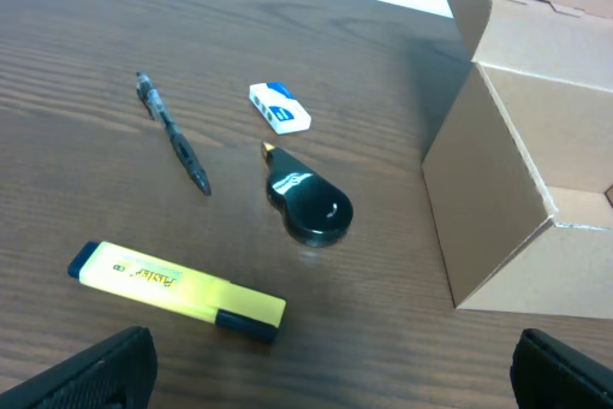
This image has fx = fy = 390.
| gap fingertips the highlighter at (x=109, y=267) | 6 inches. |
| the eraser at (x=281, y=110) left-right relation to gripper | Left. |
| the eraser at (x=281, y=110) approach-axis distance ahead of gripper | 10 inches. |
| axial distance tip to the pen at (x=144, y=89) | 10 inches. |
| shift to point the gripper at the pen at (x=144, y=89) | 6 inches left; 1 inch up. |
